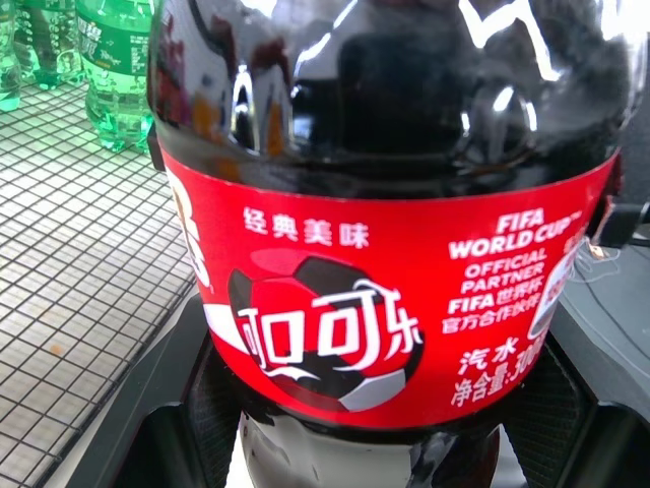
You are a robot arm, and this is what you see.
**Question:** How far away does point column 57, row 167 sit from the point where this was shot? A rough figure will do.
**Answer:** About 12 inches.

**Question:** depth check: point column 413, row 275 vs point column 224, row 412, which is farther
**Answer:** Point column 224, row 412.

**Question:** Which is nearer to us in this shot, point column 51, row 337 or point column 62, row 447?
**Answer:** Point column 62, row 447.

